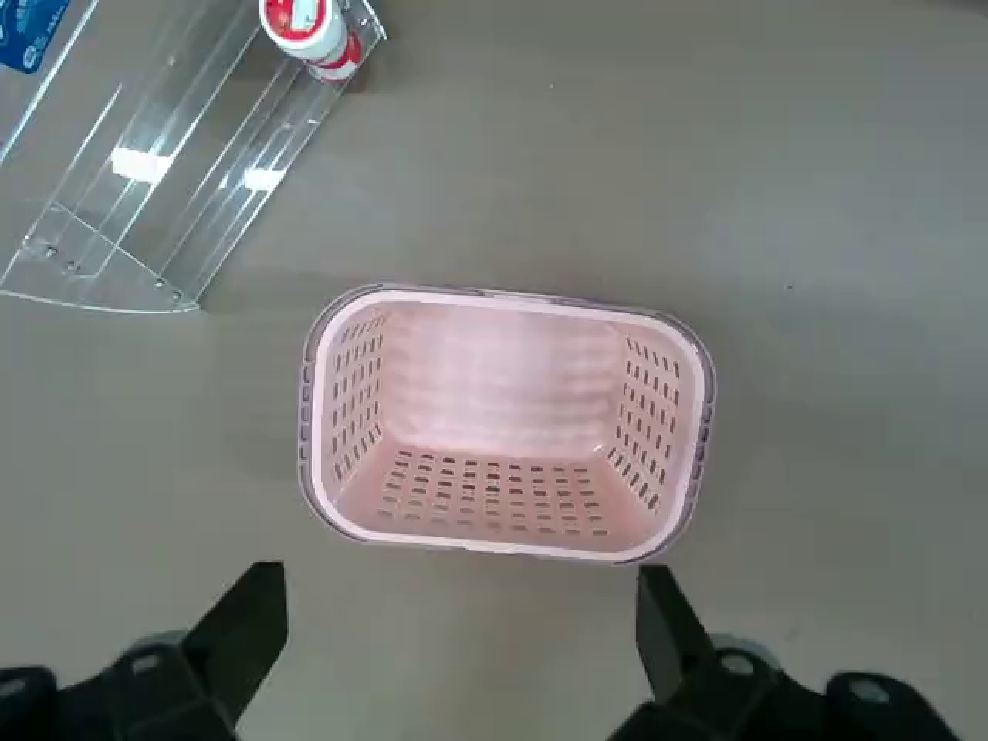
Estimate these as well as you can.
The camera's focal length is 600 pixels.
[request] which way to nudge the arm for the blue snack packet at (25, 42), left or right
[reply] That's left.
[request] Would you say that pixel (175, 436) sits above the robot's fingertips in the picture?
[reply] Yes.
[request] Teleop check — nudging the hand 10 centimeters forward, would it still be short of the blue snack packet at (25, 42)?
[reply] Yes
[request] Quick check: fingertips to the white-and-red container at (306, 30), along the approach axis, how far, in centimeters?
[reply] Approx. 30.5 centimeters.
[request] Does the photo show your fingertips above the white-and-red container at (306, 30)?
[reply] No.
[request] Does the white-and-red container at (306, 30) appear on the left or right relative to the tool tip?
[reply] My answer: left.
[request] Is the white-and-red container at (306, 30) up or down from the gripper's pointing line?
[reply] Go up.
